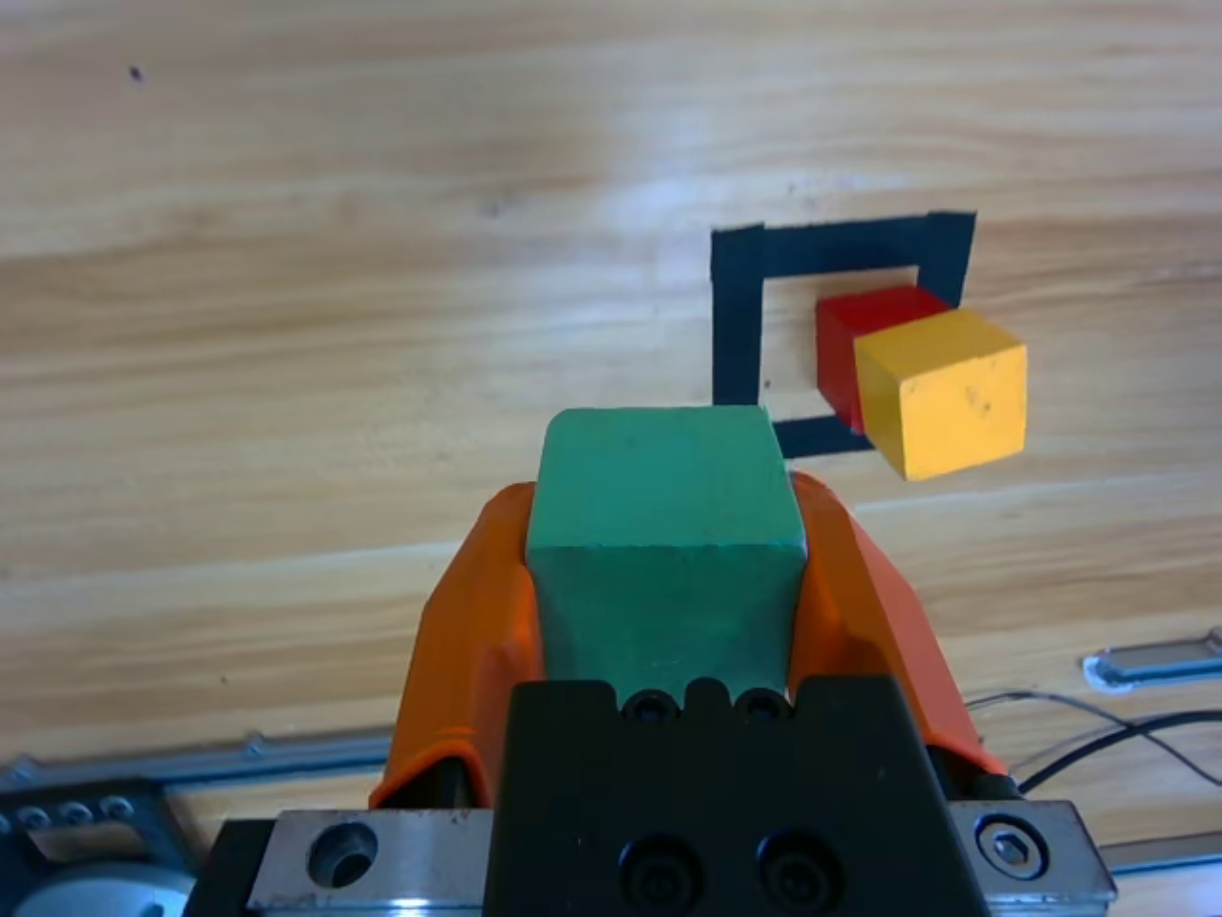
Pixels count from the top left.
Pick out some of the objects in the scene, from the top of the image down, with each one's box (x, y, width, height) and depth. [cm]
black square tape outline: [710, 212, 266, 246]; 29.0 cm
red cube: [815, 287, 134, 147]; 27.8 cm
yellow cube: [855, 309, 172, 171]; 23.2 cm

